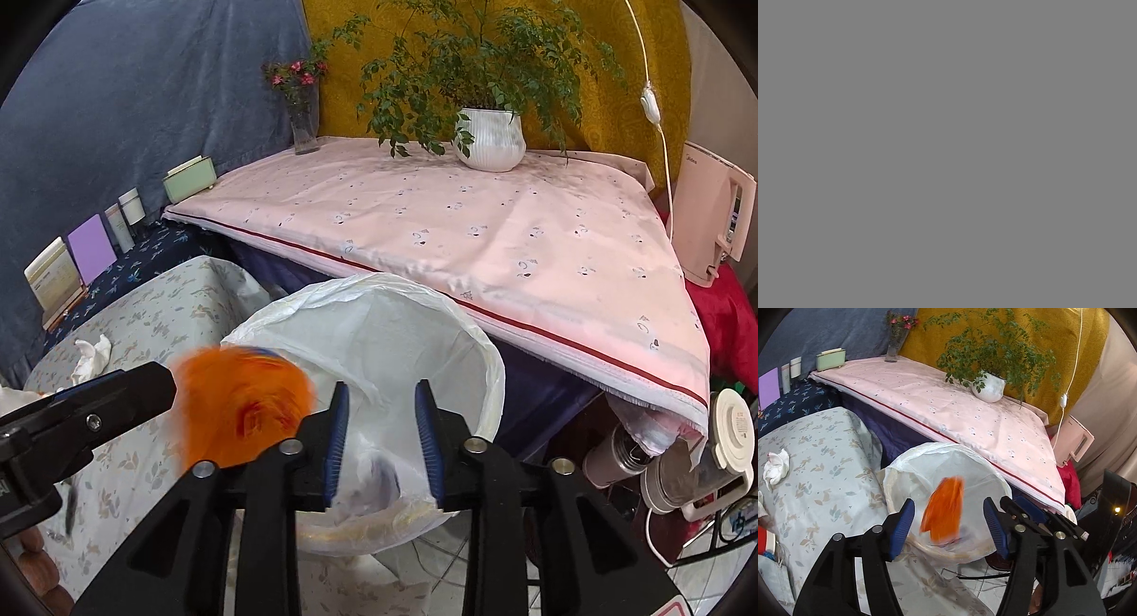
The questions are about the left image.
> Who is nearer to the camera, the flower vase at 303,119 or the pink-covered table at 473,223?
pink-covered table
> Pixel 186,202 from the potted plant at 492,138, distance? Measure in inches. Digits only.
34
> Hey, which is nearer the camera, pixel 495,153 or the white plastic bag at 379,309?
white plastic bag at 379,309
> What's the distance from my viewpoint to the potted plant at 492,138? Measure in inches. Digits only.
18
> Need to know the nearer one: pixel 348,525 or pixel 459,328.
pixel 348,525
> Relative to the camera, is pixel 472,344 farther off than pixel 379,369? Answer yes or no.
no
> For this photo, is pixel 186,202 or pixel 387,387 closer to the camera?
pixel 387,387
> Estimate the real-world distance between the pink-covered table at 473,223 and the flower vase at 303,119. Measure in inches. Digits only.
37
